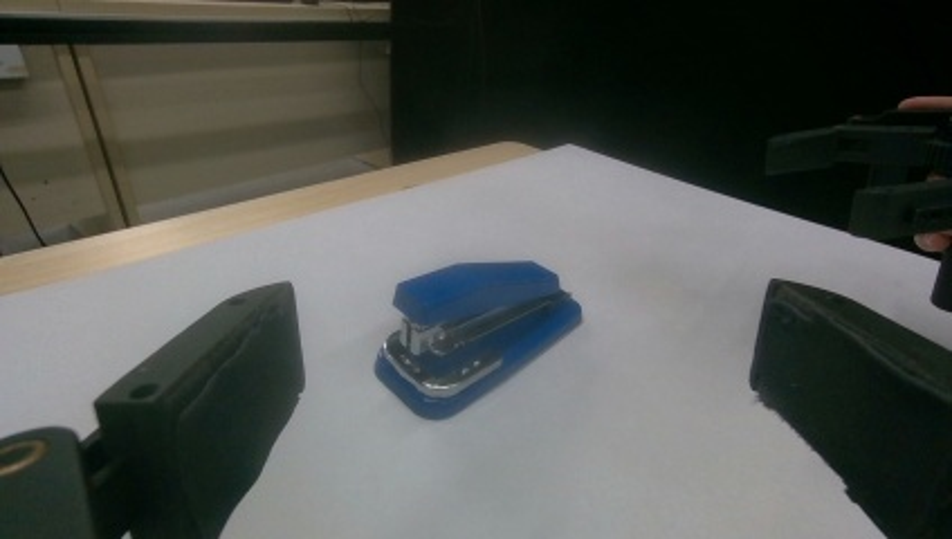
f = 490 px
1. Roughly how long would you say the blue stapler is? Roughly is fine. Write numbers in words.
four inches
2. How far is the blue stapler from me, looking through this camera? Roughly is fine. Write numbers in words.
ten inches
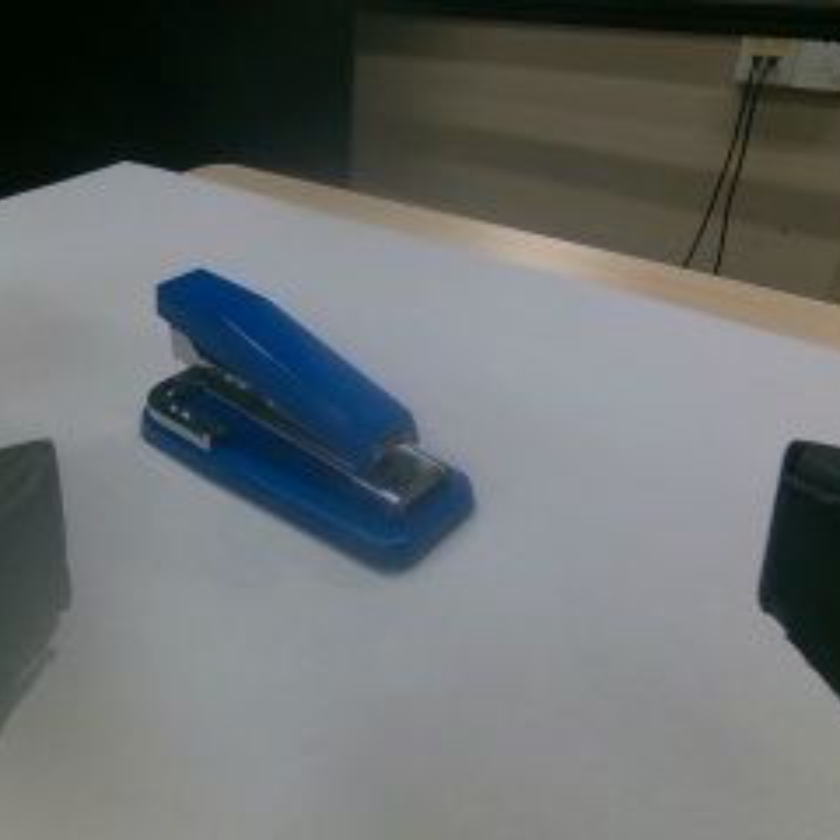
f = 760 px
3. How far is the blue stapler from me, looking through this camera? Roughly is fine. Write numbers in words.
eleven inches
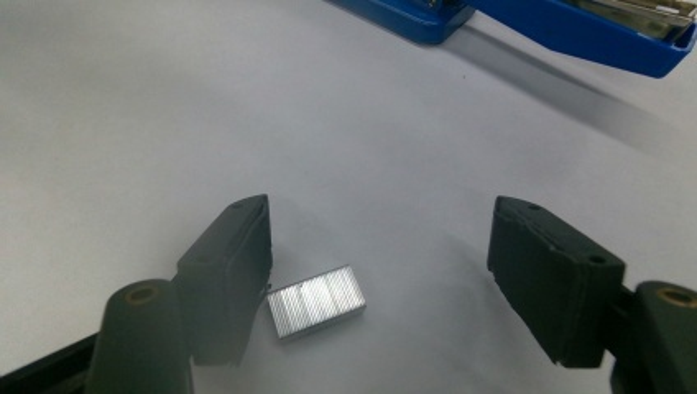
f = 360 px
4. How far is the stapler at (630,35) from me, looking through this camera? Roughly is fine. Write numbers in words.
five inches
